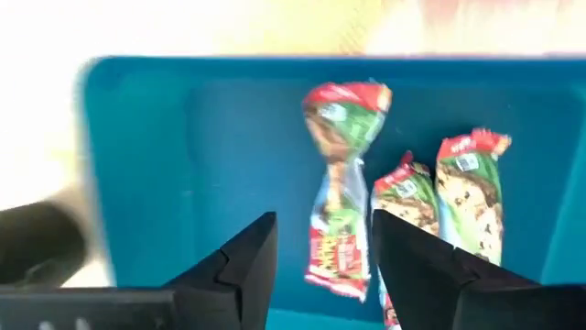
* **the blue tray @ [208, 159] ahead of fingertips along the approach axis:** 8.0 cm
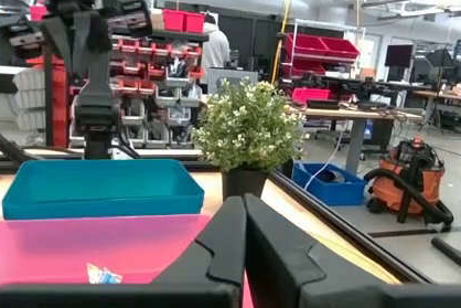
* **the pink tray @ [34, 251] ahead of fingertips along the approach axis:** 22.3 cm
